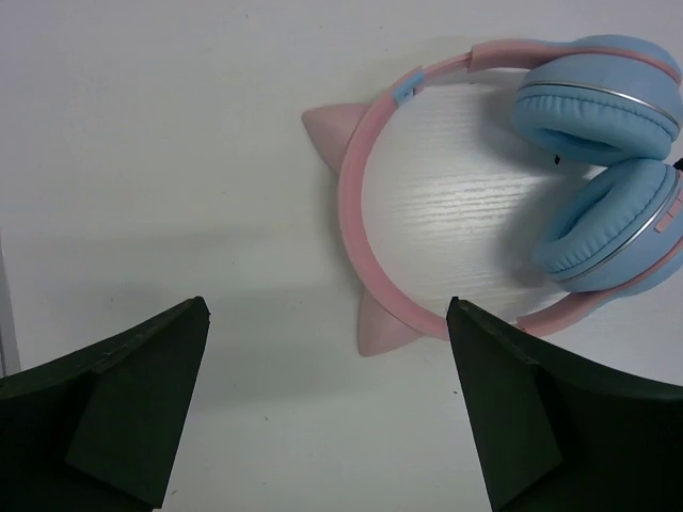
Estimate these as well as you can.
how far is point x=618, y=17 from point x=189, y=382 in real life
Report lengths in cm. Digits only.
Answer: 33.6
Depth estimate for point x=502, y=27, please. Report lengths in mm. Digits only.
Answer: 276
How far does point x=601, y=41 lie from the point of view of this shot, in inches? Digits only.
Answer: 8.4
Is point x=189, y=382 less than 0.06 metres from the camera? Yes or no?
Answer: No
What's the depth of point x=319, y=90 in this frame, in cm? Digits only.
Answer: 28.0
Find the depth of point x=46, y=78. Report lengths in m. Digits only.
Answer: 0.281
